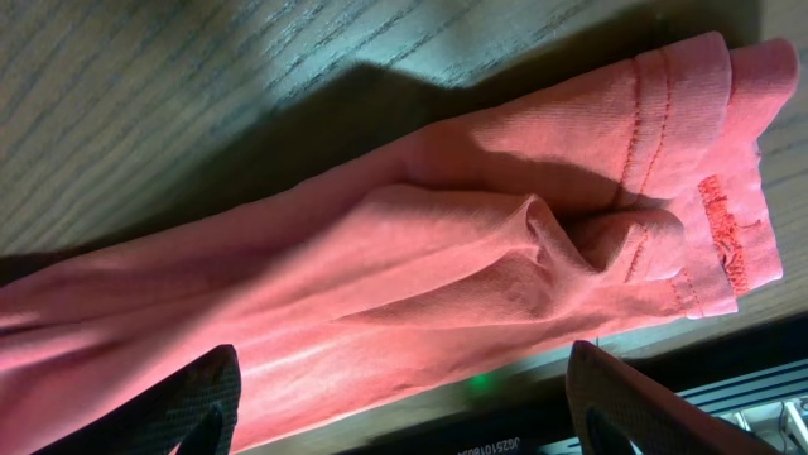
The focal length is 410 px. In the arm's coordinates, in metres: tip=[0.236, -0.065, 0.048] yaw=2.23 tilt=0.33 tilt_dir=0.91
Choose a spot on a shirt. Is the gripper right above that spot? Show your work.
Shirt: pixel (530, 239)
Going straight down, the gripper lands at: (390, 256)
Offset right in the image: about 0.041 m
Offset up in the image: about 0.005 m
Image right, in the arm's axes = (cos(yaw), sin(yaw)) = (cos(2.23), sin(2.23)) = (-0.612, 0.790)
Image up, in the arm's axes = (-sin(yaw), cos(yaw)) = (-0.790, -0.612)
Move = offset right * image right + offset up * image up = 0.041 * (-0.612, 0.790) + 0.005 * (-0.790, -0.612) = (-0.029, 0.029) m
Goal = tip + move = (0.236, -0.065) + (-0.029, 0.029) = (0.207, -0.036) m
Length of the move = sqrt((-0.029)^2 + 0.029^2) = 0.041 m
Lined up (within 0.02 m)? 0.041 >= 0.02, so no
